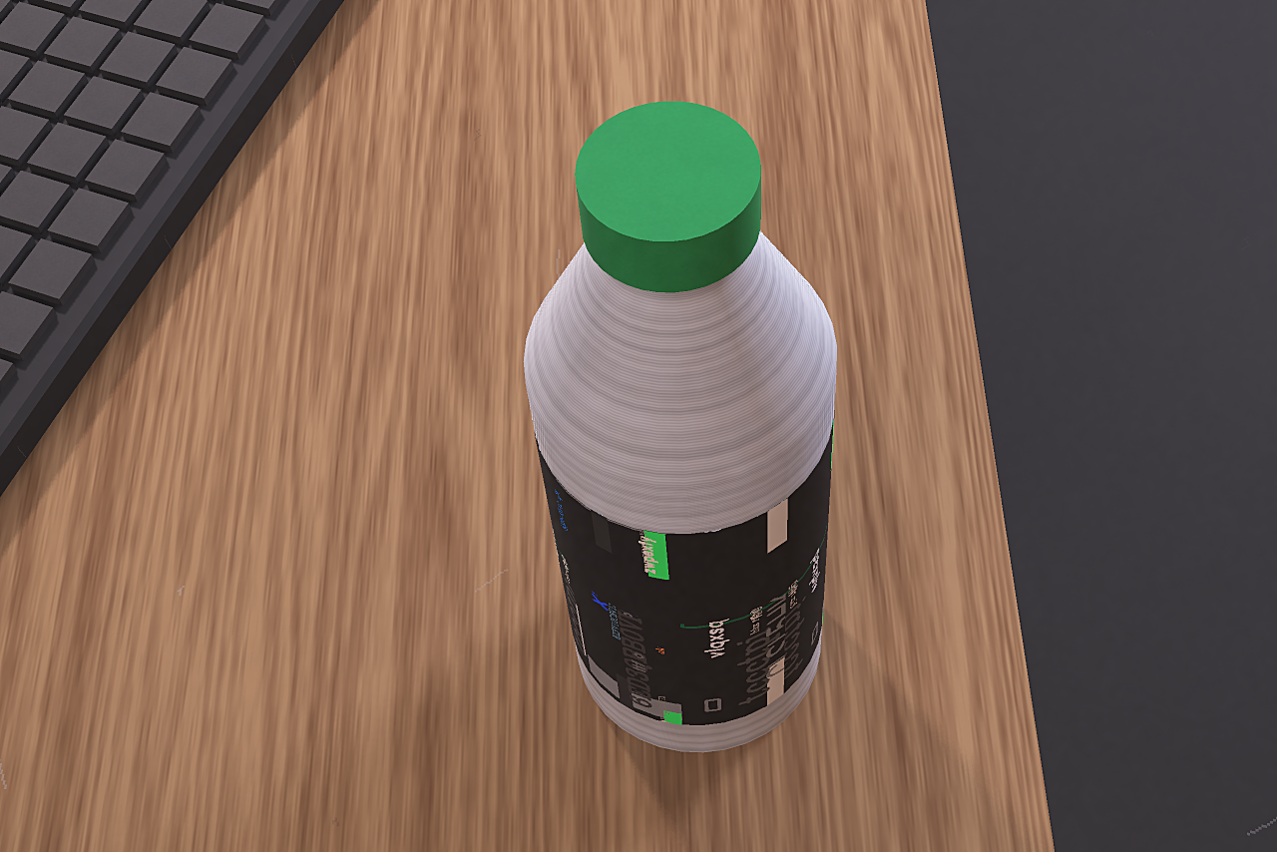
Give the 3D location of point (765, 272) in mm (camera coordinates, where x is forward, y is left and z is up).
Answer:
(310, -22, 26)

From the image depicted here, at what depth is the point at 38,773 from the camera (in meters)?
0.421

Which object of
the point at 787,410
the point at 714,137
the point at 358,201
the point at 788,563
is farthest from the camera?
the point at 358,201

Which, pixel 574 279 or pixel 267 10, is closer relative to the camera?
pixel 574 279

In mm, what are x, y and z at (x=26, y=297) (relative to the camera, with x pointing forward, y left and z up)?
(482, 162, 34)

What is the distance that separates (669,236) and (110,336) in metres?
0.250

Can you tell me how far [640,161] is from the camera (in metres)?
0.294

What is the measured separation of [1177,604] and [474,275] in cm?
20.2

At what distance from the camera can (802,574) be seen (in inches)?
14.45

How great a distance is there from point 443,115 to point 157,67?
0.272ft

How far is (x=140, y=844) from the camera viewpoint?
0.410 m

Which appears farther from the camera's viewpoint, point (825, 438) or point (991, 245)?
point (991, 245)

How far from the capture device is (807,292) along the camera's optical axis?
1.078 feet

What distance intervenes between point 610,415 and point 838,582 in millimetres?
138

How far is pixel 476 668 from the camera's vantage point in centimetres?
42.9

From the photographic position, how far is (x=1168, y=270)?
1.585 ft

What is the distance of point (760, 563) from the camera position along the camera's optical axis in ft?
1.144
